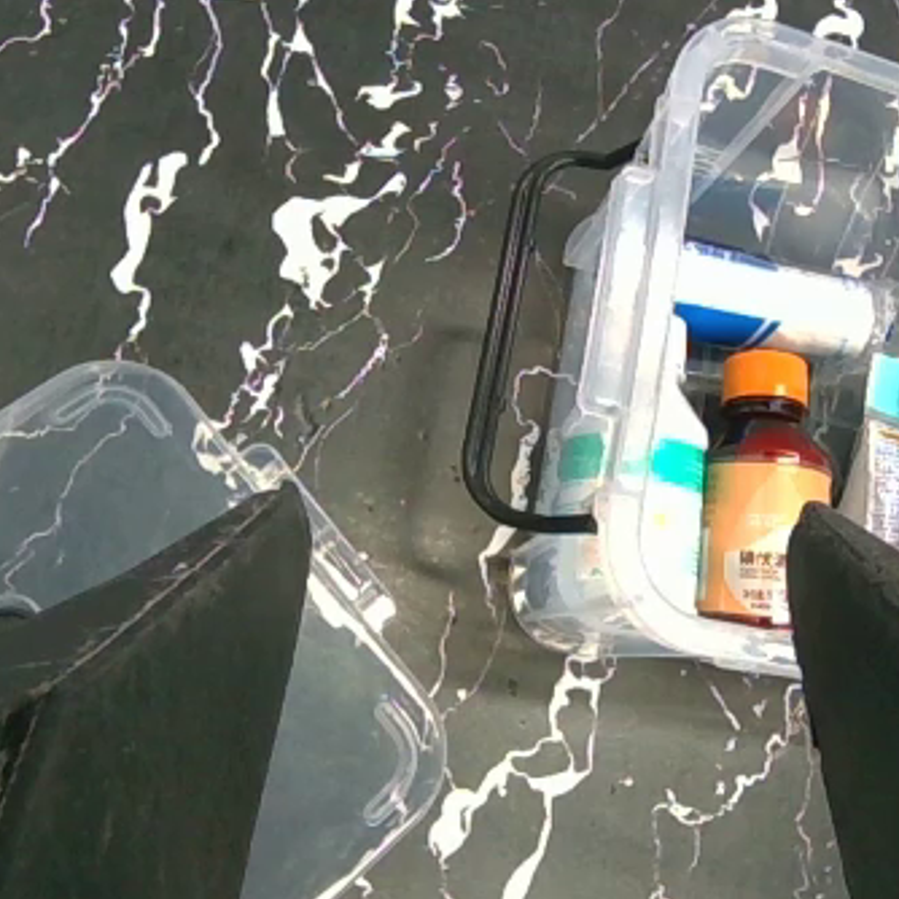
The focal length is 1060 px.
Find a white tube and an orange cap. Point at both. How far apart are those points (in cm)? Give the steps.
White tube: at (776, 302), depth ≈ 36.0 cm
Orange cap: at (765, 378), depth ≈ 34.8 cm
Difference in the image plane ≈ 2.6 cm
Depth difference = 36.0 - 34.8 = 1.2 cm
Total distance = sqrt(difference in the image plane^2 + depth difference^2) = sqrt(2.6^2 + 1.2^2) = 2.9 cm
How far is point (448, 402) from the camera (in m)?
0.355
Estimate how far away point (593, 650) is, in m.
0.341
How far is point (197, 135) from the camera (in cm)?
35.6
